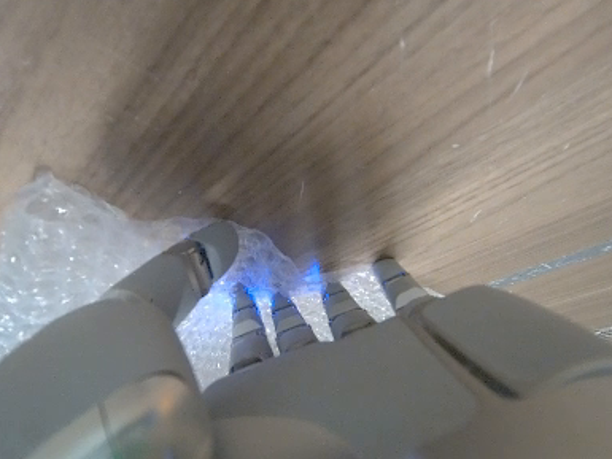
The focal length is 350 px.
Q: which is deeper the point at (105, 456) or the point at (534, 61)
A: the point at (534, 61)
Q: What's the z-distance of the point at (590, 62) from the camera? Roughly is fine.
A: about 10cm
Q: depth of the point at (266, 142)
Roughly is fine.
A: about 10cm
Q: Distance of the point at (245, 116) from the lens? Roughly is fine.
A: about 9cm
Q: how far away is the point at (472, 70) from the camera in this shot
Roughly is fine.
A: about 9cm
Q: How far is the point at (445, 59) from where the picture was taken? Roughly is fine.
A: about 9cm
